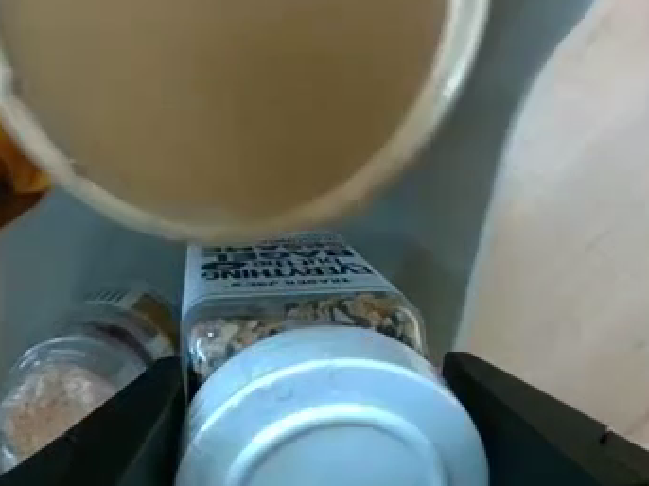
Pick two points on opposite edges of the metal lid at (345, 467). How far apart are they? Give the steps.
True span ≈ 4.0 cm
Edge pixels: (180, 467), (485, 467)
Span in the image = 485 - 180 = 305 px
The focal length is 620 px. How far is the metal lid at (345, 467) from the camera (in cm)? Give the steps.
Distance = focal length * true span / span in the image = 620 * 4.0 / 305 = 8.1 cm
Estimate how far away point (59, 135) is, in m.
0.070
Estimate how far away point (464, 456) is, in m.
0.081
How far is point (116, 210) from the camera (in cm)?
7.3
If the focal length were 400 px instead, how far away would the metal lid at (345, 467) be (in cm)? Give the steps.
Distance = focal length * true span / span in the image = 400 * 4.0 / 305 = 5.2 cm
